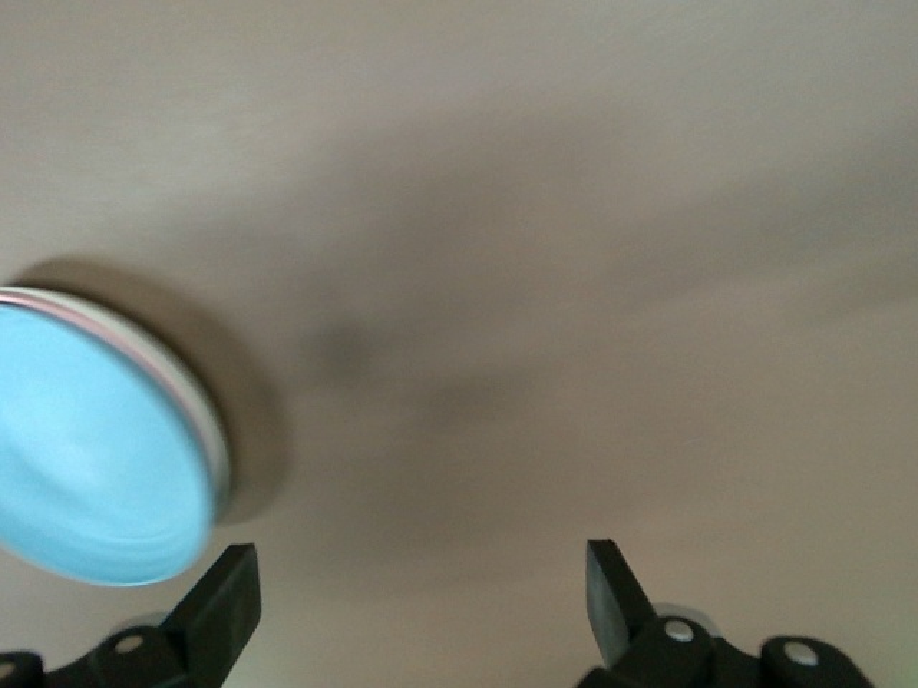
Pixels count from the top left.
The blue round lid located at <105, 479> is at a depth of 34.6 cm.
